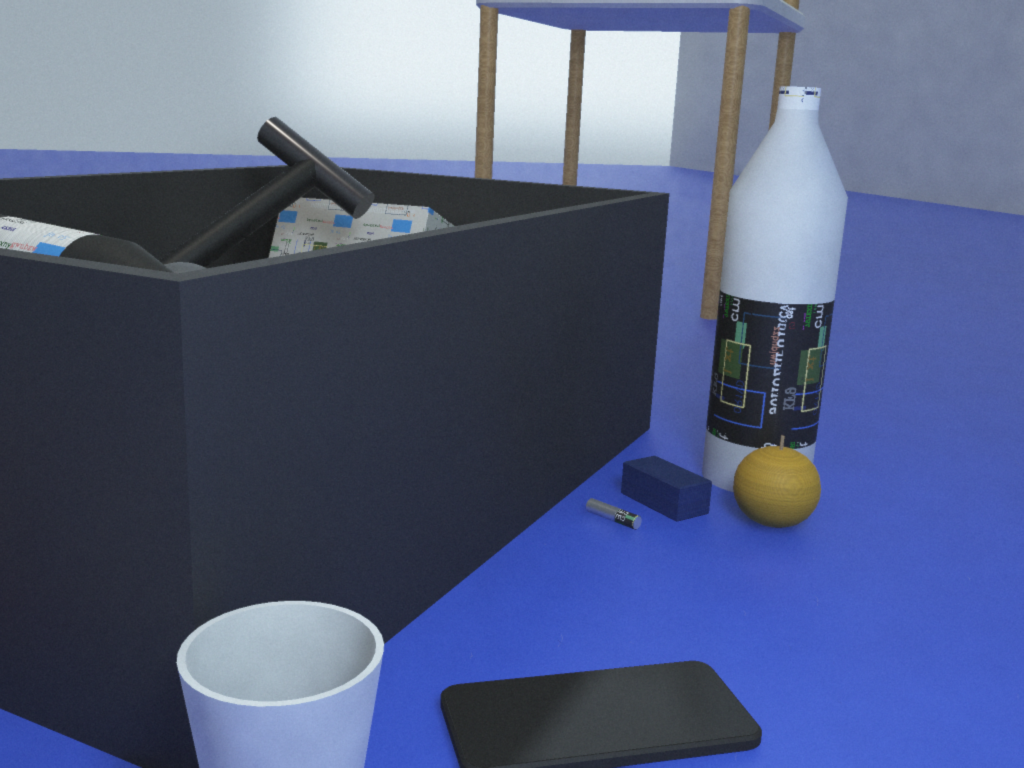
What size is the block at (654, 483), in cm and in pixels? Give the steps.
True size ≈ 7.1 cm
Opposite edges: (623, 469), (709, 508)
Apparent size = √((709 − 623)² + (508 − 469)²) = 94 px
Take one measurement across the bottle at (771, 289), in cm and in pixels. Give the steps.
True size ≈ 8.6 cm
Opposite edges: (720, 284), (834, 295)
Apparent size = √((834 − 720)² + (295 − 284)²) = 115 px
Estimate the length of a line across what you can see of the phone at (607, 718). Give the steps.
True size ≈ 14.6 cm
Opposite edges: (449, 734), (742, 705)
Apparent size = √((742 − 449)² + (734 − 705)²) = 294 px
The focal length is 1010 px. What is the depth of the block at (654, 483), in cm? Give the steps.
Depth = focal length × true size / apparent size = 1010 × 7.1 / 94 = 76.3 cm
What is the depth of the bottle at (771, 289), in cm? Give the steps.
Depth = focal length × true size / apparent size = 1010 × 8.6 / 115 = 75.5 cm
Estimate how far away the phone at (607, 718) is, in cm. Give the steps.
Depth = focal length × true size / apparent size = 1010 × 14.6 / 294 = 50.2 cm
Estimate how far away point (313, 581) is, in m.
0.481
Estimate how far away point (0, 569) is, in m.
0.457
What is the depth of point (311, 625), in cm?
42.1
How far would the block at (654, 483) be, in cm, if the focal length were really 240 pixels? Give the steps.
Depth = focal length × true size / apparent size = 240 × 7.1 / 94 = 18.1 cm
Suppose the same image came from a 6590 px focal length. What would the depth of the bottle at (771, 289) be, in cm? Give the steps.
Depth = focal length × true size / apparent size = 6590 × 8.6 / 115 = 492.8 cm
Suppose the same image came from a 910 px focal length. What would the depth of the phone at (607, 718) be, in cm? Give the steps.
Depth = focal length × true size / apparent size = 910 × 14.6 / 294 = 45.2 cm
